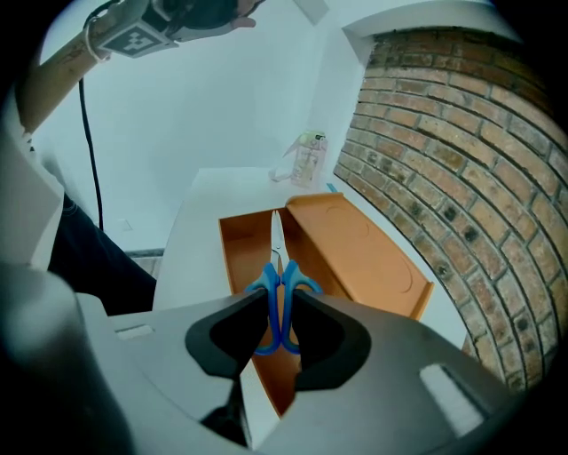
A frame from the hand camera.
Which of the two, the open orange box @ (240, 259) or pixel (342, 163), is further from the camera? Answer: Pixel (342, 163)
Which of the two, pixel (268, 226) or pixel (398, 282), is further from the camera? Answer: Pixel (268, 226)
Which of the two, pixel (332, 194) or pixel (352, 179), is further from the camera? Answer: Pixel (352, 179)
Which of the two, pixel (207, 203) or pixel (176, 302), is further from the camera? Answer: Pixel (207, 203)
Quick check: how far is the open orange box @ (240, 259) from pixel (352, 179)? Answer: 21.9 inches
